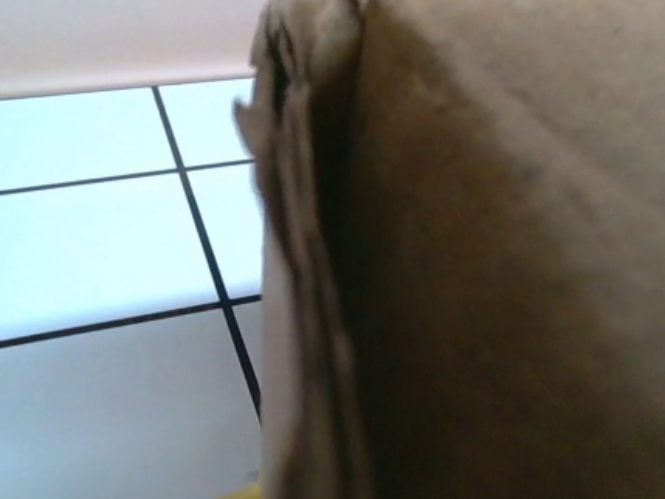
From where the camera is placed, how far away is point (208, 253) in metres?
0.264

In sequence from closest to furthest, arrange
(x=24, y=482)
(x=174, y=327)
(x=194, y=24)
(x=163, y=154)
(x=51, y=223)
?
(x=24, y=482) < (x=174, y=327) < (x=51, y=223) < (x=163, y=154) < (x=194, y=24)

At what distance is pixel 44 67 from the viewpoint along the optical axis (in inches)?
15.07

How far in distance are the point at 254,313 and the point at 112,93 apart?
0.672 feet

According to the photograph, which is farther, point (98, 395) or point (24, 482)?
point (98, 395)

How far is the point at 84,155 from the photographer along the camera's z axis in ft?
1.034

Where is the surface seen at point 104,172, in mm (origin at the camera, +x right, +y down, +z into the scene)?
(-114, -38, 304)

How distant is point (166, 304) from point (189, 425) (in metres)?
0.058

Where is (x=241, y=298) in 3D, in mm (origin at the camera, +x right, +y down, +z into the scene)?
(-37, 20, 244)

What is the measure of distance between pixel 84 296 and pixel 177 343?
46 millimetres

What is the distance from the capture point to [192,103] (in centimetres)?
36.9

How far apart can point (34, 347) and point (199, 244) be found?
0.267ft

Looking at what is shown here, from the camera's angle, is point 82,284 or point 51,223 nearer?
point 82,284

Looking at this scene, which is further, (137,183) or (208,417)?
(137,183)

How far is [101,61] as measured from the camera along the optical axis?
15.47 inches

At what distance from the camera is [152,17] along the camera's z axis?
1.288 feet

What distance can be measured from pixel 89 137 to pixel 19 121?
4.4cm

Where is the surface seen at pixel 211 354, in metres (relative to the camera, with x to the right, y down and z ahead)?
(-0.044, 0.038, 0.220)

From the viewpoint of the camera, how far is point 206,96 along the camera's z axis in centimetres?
37.6

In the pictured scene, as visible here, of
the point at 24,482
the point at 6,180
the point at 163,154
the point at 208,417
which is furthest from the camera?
the point at 163,154

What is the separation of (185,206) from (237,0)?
0.184m

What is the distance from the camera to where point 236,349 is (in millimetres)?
223

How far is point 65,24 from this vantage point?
0.377 meters
